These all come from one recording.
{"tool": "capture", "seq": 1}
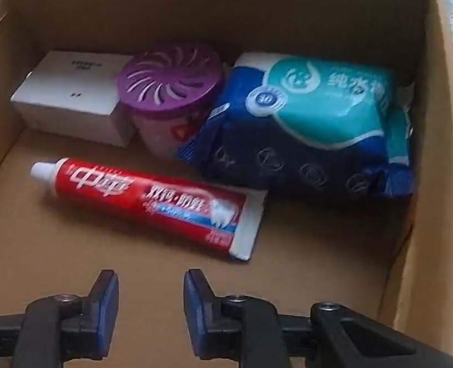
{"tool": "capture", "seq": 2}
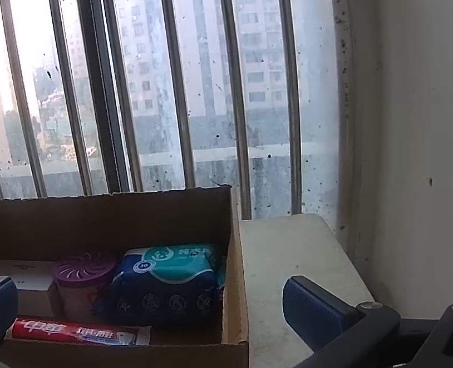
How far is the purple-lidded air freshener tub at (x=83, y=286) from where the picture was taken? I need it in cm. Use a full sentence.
From the lens, the purple-lidded air freshener tub at (x=83, y=286) is about 36.5 cm away.
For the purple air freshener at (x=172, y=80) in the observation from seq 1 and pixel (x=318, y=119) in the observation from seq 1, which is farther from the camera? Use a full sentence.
Between pixel (x=318, y=119) in the observation from seq 1 and the purple air freshener at (x=172, y=80) in the observation from seq 1, the one that lies farther from the camera is the purple air freshener at (x=172, y=80) in the observation from seq 1.
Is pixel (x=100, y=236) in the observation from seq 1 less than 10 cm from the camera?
no
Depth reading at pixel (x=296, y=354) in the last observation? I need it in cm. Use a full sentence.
Measured from the camera, pixel (x=296, y=354) in the last observation is 34.1 cm away.
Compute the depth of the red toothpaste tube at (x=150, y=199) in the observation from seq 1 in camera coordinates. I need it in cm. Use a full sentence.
The distance between the lens and the red toothpaste tube at (x=150, y=199) in the observation from seq 1 is 22.7 cm.
